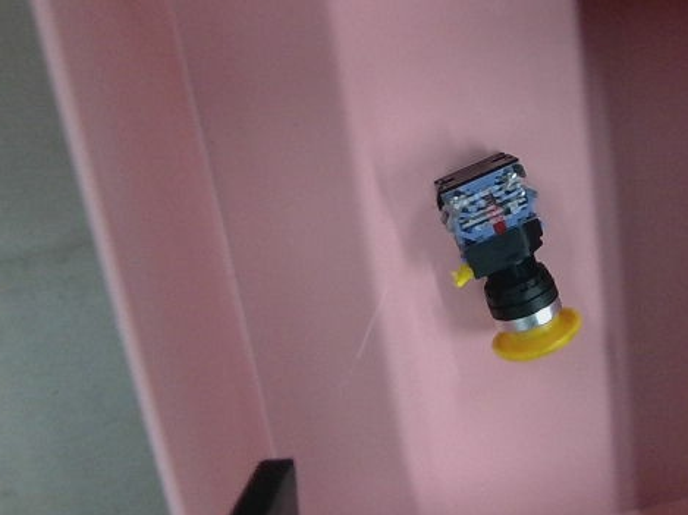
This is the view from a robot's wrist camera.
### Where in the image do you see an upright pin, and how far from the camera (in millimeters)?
Upright pin not visible

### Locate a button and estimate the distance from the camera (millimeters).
(x=503, y=258), 264 mm

